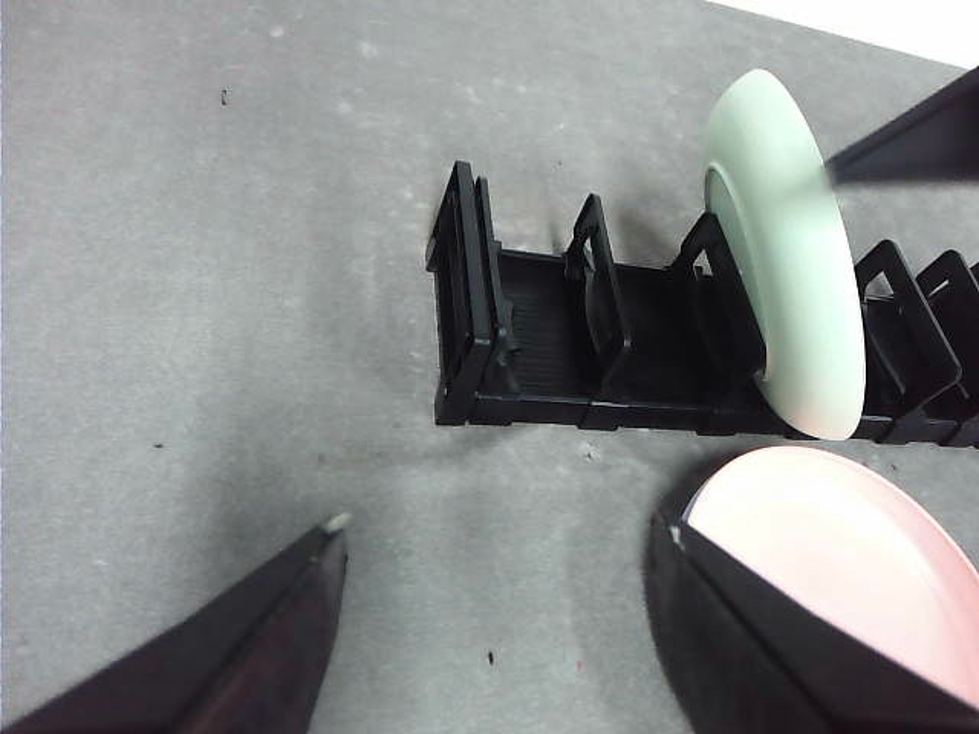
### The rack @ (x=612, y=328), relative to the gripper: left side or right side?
Right

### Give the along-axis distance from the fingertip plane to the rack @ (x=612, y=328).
9.3 in

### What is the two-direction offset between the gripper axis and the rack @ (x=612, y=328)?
2.2 in to the right / 1.4 in down

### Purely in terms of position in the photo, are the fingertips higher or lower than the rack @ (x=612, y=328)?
Lower

